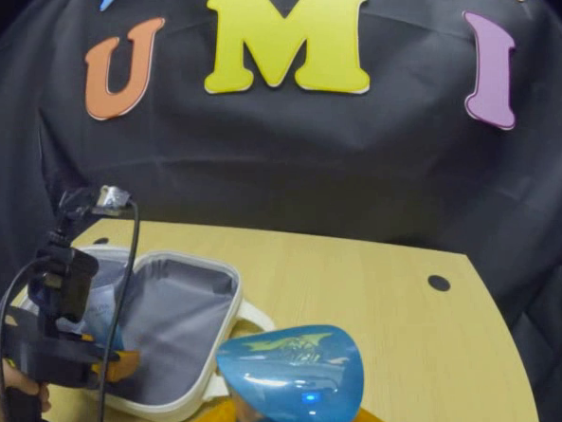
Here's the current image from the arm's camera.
real distance the point at (463,381) to the point at (349,239) ... 47 cm.
the point at (422,173) depth ... 69 cm.
estimated depth of the point at (463,381) ... 34 cm.
